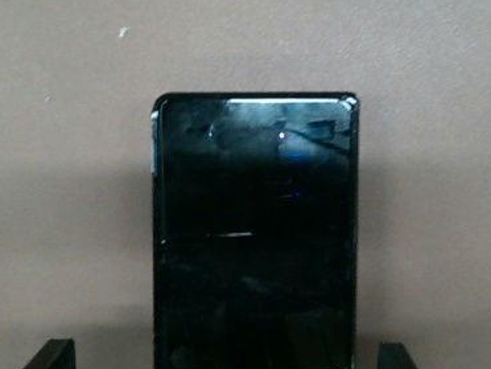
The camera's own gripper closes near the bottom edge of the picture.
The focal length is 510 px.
how far left or right do the fingers have to go to be in line with the phone at x=254, y=169
Give it in centimeters.
=> 0.8 right
Still short of the phone at x=254, y=169 after the jaws advance 2.2cm straight ahead?
=> nope
How much should the hand move up or down, in its own frame, to line up with the phone at x=254, y=169 in centimeters?
=> 5.8 up
